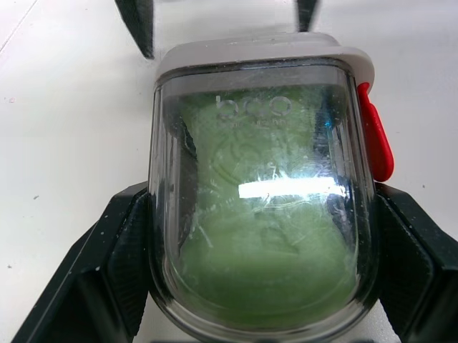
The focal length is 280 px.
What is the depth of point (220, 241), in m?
0.070
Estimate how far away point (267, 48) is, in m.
0.081
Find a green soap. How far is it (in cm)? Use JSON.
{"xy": [266, 262], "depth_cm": 6.7}
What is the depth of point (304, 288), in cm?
6.6
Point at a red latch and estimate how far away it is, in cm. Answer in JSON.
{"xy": [379, 150], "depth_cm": 8.3}
